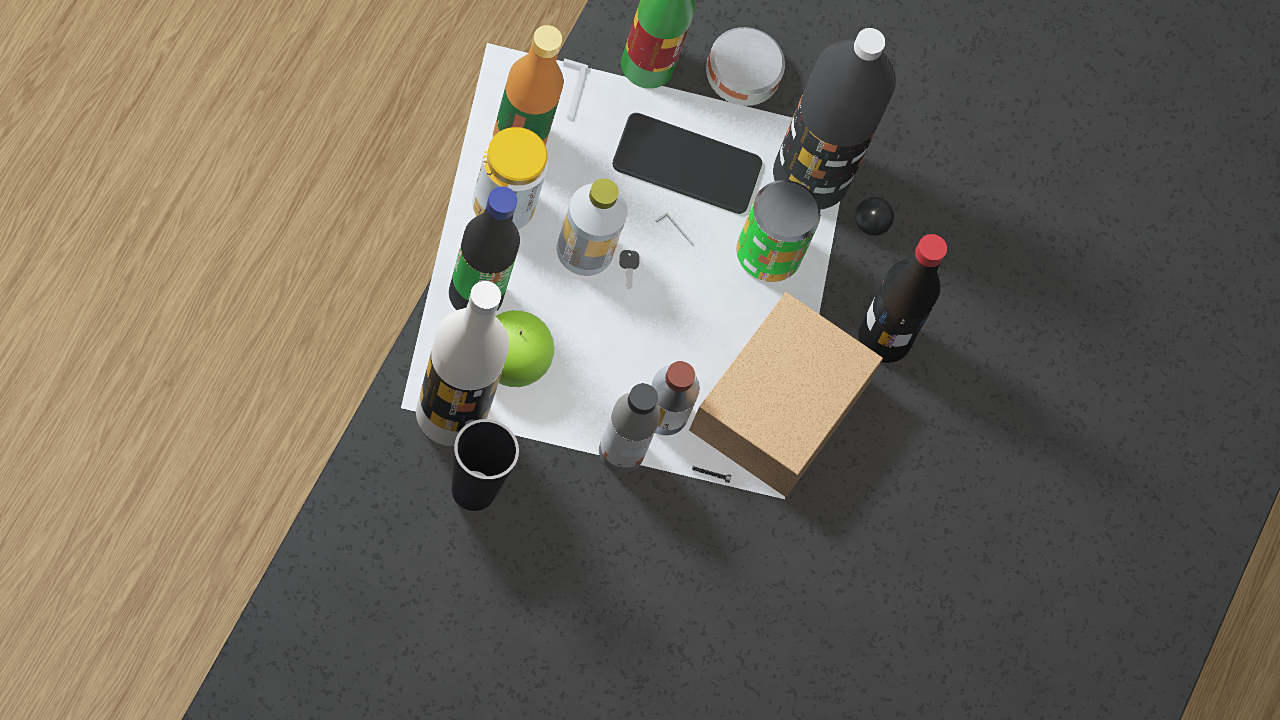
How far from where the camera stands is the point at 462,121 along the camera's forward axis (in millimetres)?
5182

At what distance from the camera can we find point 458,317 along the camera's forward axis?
3864 mm

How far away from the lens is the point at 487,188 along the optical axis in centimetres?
409.1

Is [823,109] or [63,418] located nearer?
[823,109]

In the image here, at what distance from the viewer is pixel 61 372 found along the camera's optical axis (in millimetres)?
4941

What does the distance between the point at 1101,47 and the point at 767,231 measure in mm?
535

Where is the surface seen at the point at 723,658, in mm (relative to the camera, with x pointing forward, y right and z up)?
(4005, 87, -313)

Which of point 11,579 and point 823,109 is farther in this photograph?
point 11,579

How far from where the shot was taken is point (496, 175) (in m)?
4.059

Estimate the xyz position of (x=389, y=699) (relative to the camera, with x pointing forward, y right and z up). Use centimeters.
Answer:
(392.8, -25.7, -34.9)

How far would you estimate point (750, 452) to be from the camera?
4.056 meters

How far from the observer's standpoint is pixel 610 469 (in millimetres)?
4070

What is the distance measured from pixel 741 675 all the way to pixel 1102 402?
53.0 cm

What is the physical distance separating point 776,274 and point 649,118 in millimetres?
234

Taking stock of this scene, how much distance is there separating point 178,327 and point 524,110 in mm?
1043

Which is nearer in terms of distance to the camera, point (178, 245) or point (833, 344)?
point (833, 344)

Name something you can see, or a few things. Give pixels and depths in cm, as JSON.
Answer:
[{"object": "can", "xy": [745, 66], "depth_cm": 425.6}, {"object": "bottle", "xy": [630, 429], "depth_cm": 397.3}]

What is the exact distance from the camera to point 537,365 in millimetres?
4040
